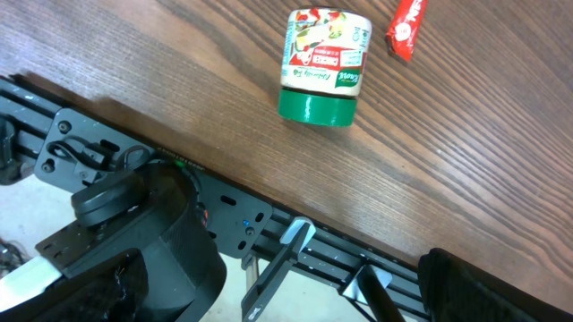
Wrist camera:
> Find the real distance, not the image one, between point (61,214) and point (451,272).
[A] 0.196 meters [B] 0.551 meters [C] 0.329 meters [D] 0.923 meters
[C] 0.329 meters
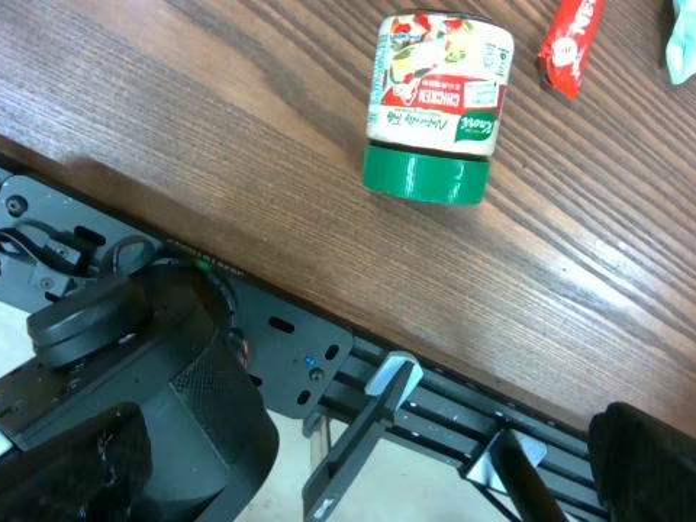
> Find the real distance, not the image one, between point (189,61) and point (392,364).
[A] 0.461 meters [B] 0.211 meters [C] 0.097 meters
[B] 0.211 meters
